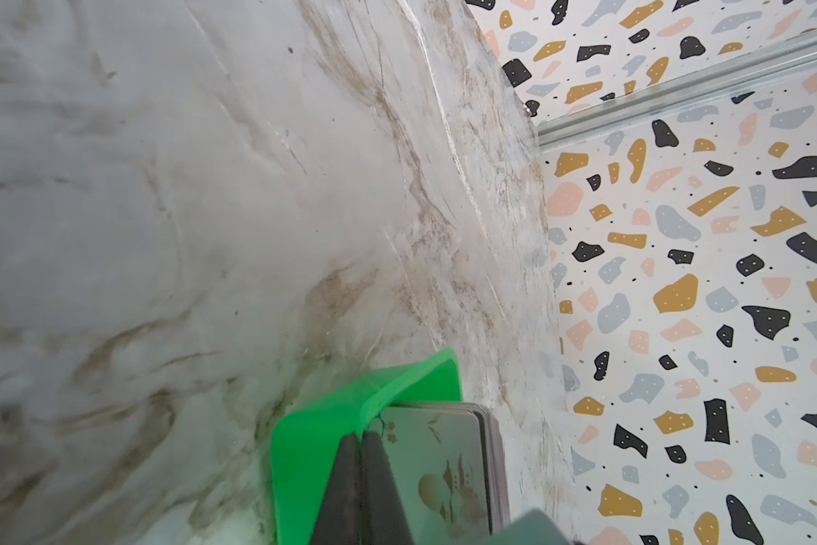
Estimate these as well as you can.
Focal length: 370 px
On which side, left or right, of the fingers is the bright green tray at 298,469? The answer is left.
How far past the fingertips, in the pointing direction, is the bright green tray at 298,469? 0.01 m forward.
